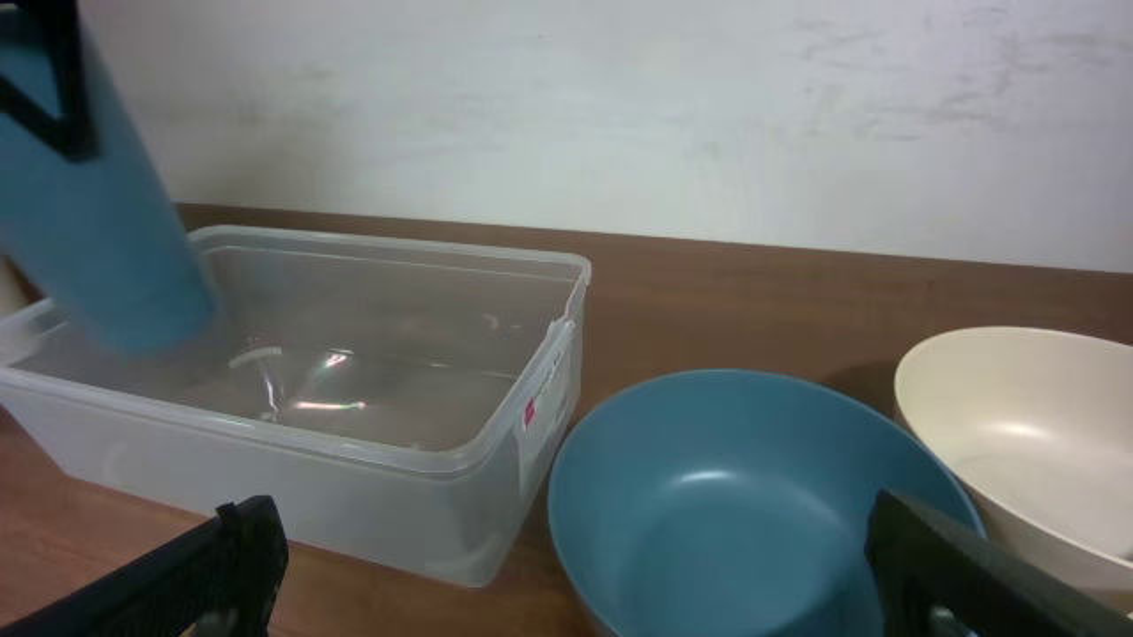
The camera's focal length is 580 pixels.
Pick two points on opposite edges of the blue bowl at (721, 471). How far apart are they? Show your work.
True size ≈ 16.5 cm
Edge pixels: (549, 503), (971, 503)
Size in pixels = 971 - 549 = 422 px
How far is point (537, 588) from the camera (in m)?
0.275
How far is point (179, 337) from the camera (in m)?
0.346
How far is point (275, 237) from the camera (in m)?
0.421
